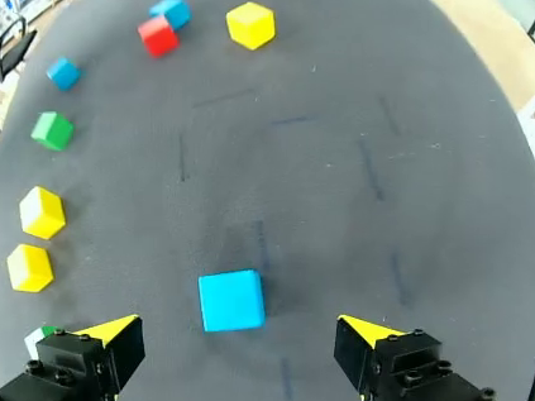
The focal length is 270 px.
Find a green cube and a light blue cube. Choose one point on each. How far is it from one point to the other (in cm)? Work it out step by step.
Green cube: pixel (53, 130), depth ≈ 20.0 cm
Light blue cube: pixel (230, 295), depth ≈ 13.6 cm
Difference across the image ≈ 22.3 cm
Depth difference = 20.0 − 13.6 = 6.4 cm
Distance = √(difference across the image² + depth difference²) = √(22.3² + 6.4²) = 23.2 cm
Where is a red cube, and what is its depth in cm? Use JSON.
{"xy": [157, 33], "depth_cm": 20.1}
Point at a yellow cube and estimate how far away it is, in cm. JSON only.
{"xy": [249, 23], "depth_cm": 18.0}
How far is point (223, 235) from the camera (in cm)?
17.5
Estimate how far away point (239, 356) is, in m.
0.157
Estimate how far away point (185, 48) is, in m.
0.222
